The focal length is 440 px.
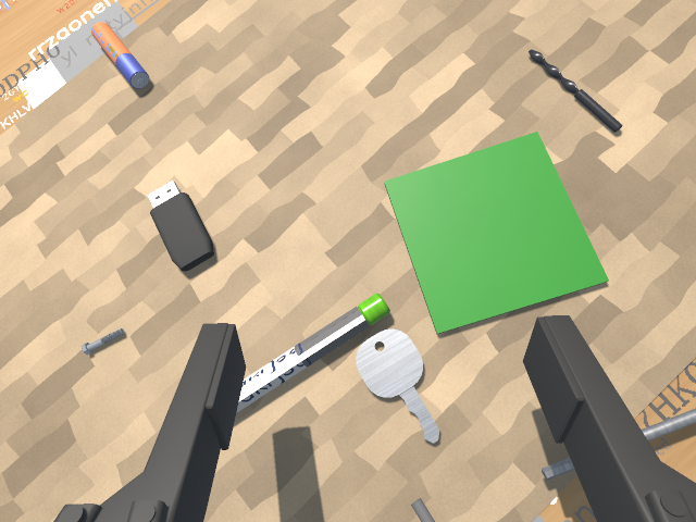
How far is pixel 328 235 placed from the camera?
0.202 m

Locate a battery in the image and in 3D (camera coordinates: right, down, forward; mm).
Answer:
(120,56), at (-119, -107, 232)

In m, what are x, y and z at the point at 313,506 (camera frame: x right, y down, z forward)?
(-0.013, 0.096, 0.174)

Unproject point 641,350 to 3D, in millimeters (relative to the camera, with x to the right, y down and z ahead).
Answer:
(114, 35, 173)

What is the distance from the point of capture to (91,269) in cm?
21.3

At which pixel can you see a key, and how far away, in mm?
[396, 373], 179 mm

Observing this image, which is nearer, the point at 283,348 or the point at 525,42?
the point at 283,348

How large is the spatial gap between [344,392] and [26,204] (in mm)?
188

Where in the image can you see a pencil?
(312,349)

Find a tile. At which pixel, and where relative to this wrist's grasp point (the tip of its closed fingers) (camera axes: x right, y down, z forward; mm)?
[492,233], offset (50, -38, 45)

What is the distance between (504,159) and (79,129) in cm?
21.6

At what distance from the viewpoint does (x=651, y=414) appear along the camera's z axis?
16.8 cm

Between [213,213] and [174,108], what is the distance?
0.215 feet

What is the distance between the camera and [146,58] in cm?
24.3

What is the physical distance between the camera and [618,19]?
0.212m

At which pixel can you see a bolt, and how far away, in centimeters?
(90, 347), 19.9 centimeters

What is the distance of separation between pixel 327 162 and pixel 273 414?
0.116 meters

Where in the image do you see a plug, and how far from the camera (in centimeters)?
(181, 226), 20.4 centimeters

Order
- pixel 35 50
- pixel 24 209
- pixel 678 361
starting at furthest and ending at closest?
pixel 35 50
pixel 24 209
pixel 678 361

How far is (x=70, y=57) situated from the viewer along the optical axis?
0.821 ft

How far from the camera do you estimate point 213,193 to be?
0.216 metres

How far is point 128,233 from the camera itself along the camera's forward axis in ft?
0.707
